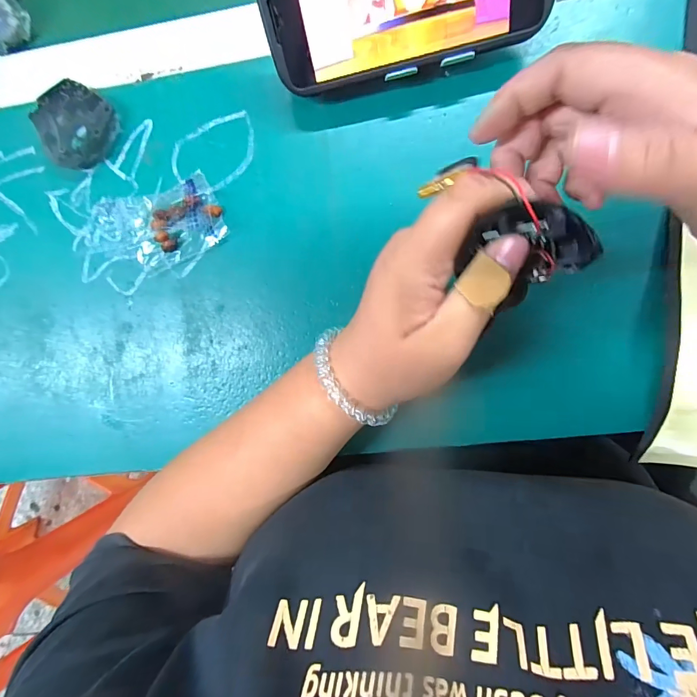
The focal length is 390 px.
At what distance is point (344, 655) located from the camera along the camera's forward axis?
15.1cm

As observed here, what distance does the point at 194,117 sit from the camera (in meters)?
0.294

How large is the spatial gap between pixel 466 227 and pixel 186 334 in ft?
0.755

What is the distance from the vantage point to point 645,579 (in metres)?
0.160

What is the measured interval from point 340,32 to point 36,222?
27.1cm

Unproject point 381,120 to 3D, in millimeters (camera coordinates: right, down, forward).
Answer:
(24, -165, 280)

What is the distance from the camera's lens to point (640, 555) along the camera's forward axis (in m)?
0.170

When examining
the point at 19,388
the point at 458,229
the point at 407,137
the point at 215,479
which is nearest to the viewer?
the point at 458,229

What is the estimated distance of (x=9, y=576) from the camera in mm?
687

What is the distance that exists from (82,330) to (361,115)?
10.68 inches

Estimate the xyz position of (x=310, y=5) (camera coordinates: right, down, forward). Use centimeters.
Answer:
(-2.3, -21.0, 23.7)

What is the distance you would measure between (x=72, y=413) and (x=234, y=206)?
0.691 feet

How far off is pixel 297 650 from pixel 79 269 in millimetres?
305

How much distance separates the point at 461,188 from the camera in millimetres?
146

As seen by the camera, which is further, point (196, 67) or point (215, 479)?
point (196, 67)

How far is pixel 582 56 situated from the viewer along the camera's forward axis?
14.0 centimetres

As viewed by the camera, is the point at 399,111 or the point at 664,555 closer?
the point at 664,555

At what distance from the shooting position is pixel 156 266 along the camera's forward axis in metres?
0.298

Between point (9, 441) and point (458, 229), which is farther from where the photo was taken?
point (9, 441)

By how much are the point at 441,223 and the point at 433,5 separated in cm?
18.4

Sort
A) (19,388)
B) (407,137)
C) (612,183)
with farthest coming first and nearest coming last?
(19,388) → (407,137) → (612,183)

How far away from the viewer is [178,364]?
301 millimetres

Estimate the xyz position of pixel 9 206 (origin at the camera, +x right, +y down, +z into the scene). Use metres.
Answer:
(-0.270, -0.114, 0.309)
